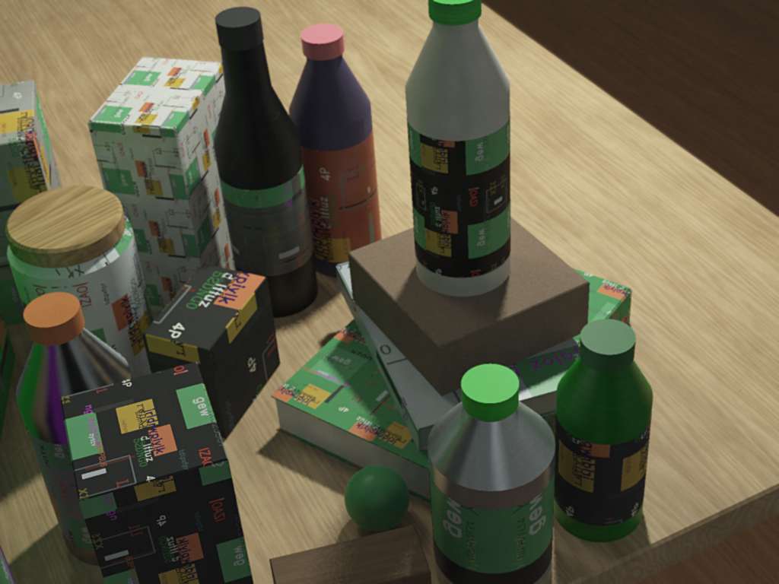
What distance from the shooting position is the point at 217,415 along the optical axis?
82.5cm

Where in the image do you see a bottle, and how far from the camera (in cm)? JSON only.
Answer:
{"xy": [459, 154], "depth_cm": 72.5}

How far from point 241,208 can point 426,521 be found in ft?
0.85

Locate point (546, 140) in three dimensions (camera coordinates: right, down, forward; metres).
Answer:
(0.139, -0.134, 1.106)

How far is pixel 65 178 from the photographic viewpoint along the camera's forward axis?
1106 mm

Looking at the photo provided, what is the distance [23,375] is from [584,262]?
1.478ft

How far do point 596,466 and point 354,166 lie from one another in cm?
31.2

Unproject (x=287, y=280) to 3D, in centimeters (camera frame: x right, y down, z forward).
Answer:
(-7.5, -0.8, 91.6)

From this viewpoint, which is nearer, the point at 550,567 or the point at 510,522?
the point at 510,522

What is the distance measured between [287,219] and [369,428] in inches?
6.97

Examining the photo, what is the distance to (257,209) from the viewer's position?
0.87 meters

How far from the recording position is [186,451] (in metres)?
0.55

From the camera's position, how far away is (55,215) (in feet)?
2.64

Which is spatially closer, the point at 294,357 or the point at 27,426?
the point at 27,426

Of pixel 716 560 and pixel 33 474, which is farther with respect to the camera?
pixel 716 560

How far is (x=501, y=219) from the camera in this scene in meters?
0.77

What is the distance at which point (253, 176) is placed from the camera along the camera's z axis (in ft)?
2.81

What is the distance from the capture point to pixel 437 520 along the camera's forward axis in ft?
2.28
